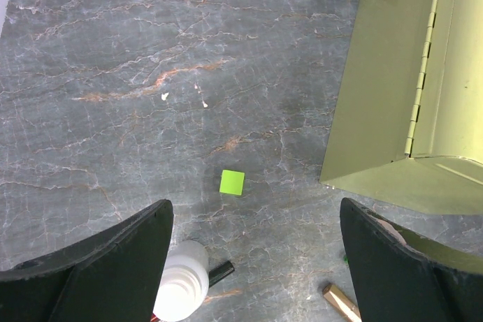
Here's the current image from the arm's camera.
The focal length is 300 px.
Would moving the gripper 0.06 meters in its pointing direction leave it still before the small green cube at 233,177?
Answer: Yes
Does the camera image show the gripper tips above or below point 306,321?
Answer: Above
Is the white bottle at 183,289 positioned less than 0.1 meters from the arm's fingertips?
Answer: Yes
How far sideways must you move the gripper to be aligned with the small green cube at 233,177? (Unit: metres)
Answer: 0.026 meters left
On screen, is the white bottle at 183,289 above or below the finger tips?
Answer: Below
